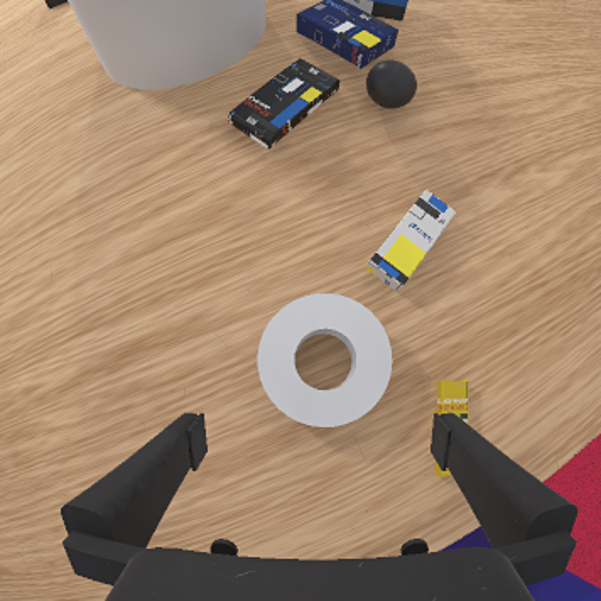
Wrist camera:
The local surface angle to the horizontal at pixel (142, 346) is 0 degrees.
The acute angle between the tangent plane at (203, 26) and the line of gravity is 1 degree.
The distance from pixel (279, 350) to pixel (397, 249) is 3.5 in.
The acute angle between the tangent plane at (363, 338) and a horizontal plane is 1 degree.
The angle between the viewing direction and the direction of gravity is 13 degrees.
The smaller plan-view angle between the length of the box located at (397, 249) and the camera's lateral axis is 51 degrees.
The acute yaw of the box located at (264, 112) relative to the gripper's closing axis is 51 degrees.
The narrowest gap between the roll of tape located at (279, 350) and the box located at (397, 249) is 1.0 in.
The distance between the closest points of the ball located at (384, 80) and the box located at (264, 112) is 0.8 in.
